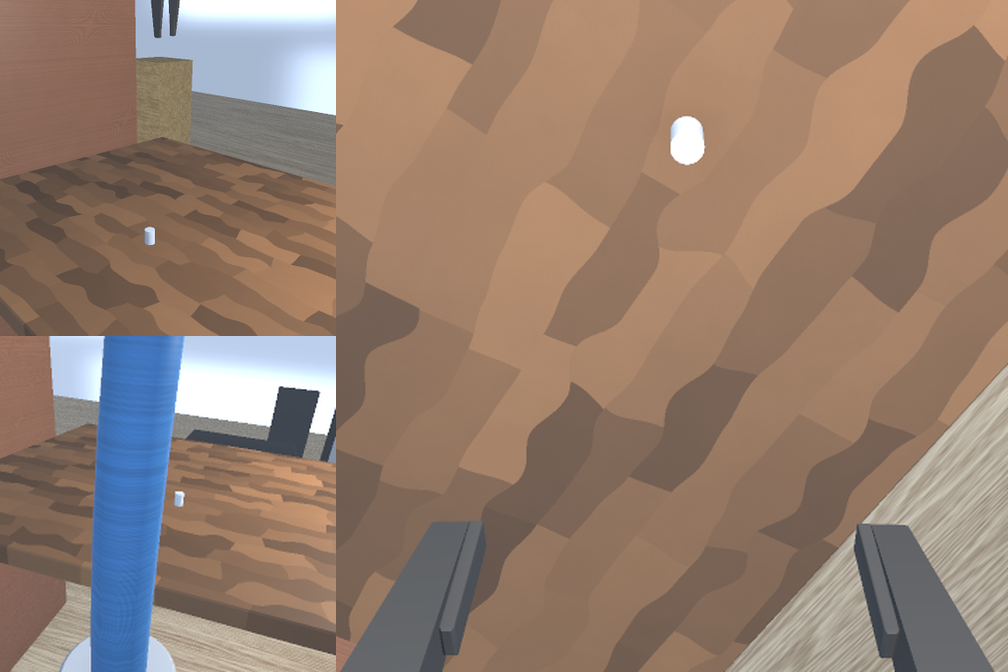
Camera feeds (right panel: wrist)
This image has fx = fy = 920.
Distance from the claw tips to the cap is estimated at 26.5 centimeters.
